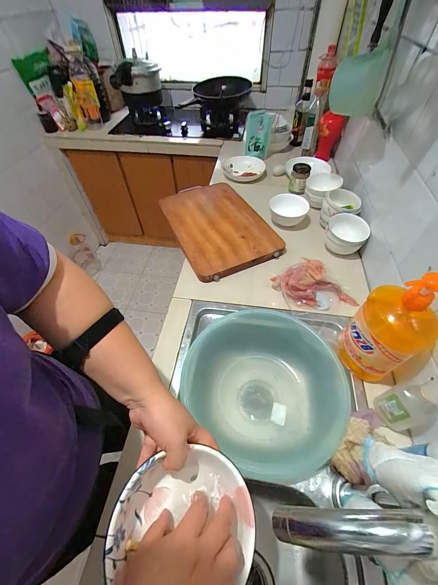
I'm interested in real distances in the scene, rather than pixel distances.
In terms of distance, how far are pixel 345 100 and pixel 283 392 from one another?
773 mm

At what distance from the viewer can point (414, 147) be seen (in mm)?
542

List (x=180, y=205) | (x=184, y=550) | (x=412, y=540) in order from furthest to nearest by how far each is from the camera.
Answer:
(x=180, y=205), (x=184, y=550), (x=412, y=540)

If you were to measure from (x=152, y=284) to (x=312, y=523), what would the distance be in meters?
1.538

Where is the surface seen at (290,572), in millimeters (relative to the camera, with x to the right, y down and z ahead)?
(137, 533, 472)

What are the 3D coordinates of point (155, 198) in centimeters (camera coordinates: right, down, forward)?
(-39.3, -58.0, 153.2)

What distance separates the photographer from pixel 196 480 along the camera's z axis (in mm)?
343

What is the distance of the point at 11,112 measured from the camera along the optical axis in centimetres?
119.9

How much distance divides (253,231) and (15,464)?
0.715 meters

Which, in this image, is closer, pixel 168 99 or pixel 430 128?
pixel 430 128

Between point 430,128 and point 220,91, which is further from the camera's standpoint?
point 220,91

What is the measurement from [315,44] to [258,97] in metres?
0.371

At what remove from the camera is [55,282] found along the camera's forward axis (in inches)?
11.76

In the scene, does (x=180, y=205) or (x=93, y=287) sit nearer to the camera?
(x=93, y=287)

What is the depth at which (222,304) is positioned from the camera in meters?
0.643

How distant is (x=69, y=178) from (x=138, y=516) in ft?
5.384

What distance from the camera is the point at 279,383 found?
63.3 cm

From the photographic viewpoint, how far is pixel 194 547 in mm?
258

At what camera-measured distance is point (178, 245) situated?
5.814 ft

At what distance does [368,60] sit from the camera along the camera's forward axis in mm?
566

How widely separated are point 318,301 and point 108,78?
1.445 metres

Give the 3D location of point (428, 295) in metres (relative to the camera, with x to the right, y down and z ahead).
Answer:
(0.317, 0.005, 0.375)

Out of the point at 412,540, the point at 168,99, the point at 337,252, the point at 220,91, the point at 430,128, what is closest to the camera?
the point at 412,540
